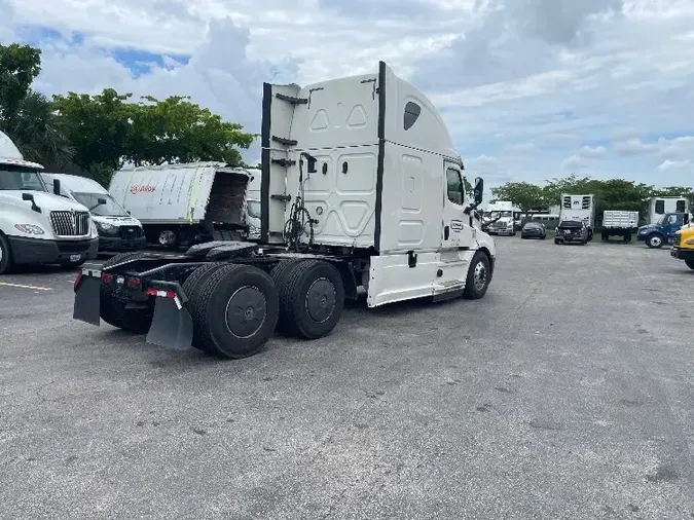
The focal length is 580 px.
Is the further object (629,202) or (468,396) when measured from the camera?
(629,202)

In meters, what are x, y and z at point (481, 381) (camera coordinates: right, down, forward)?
(1.27, 1.15, 5.43)

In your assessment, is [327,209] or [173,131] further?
[173,131]

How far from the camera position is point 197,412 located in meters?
4.44

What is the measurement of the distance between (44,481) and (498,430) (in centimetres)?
300

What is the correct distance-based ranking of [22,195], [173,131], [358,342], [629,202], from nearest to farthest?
[358,342] → [22,195] → [173,131] → [629,202]

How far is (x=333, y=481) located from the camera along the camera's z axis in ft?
11.2

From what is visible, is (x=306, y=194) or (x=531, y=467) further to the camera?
(x=306, y=194)

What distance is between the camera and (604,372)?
19.4 feet

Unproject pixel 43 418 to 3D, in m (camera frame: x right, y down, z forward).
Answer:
(-2.21, 1.16, 4.20)

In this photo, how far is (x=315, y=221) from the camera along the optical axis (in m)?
8.54

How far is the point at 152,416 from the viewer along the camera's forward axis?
14.2 ft

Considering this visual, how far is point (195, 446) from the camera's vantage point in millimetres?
3832

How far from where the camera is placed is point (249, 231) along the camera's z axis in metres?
18.9

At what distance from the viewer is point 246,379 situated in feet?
17.4

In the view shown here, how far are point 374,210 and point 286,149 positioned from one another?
1879 mm

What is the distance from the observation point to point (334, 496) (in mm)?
3244

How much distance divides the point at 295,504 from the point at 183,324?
107 inches

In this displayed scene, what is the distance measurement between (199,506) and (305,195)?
5986 mm

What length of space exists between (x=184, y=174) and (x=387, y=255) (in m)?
11.9

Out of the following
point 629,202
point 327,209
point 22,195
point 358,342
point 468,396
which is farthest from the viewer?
point 629,202

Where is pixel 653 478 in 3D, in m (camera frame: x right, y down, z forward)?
(1.90, 1.35, 3.57)

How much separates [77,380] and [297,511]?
2.94 meters
